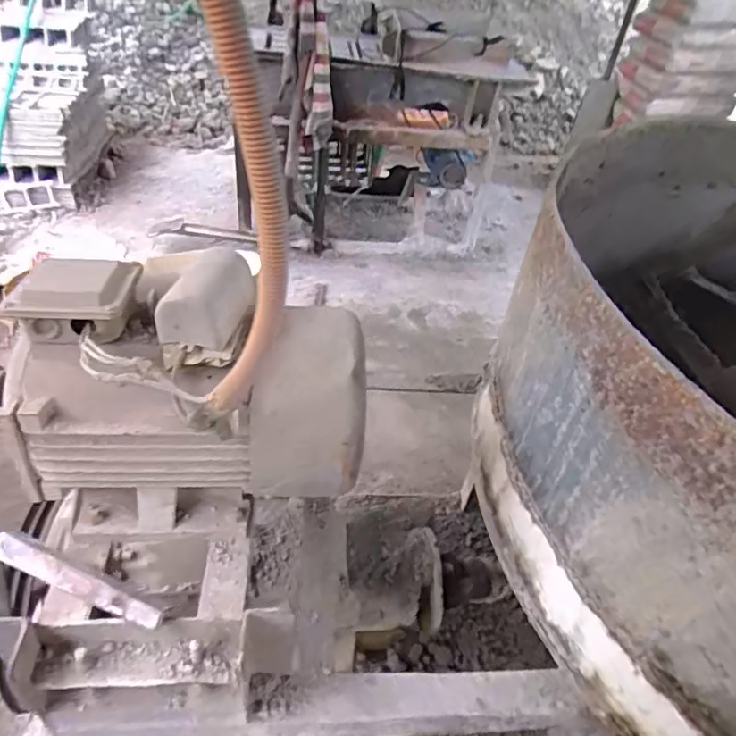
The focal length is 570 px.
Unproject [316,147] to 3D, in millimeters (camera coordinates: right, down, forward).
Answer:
(-211, -905, 2286)

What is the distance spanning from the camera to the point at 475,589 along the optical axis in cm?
112.3

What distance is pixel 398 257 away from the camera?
8.639 feet

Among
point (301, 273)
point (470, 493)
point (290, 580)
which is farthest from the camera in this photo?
point (301, 273)

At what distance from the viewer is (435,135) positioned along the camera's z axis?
238.3cm

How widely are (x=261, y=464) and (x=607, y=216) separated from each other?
1099 millimetres

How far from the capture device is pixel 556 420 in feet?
2.477

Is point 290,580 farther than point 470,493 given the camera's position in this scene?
No

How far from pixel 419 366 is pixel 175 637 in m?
1.554

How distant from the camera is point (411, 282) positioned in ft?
8.408

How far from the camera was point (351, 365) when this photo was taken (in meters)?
0.667

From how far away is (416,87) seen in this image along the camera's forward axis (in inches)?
86.48

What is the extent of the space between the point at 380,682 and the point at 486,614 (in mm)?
703

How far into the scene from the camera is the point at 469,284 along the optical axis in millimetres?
2513

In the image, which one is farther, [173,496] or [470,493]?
[470,493]

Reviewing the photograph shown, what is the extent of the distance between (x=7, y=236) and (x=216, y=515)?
2311 mm

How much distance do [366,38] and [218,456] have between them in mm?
2403

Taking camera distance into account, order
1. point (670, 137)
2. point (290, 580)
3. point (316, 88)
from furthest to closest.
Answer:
point (316, 88), point (670, 137), point (290, 580)

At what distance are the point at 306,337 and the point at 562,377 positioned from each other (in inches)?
13.12

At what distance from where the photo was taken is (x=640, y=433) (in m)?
0.609

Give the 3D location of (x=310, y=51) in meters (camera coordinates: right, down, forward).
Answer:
(-0.208, -1.147, 2.002)

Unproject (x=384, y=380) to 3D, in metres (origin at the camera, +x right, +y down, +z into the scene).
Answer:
(0.037, 0.027, 1.255)
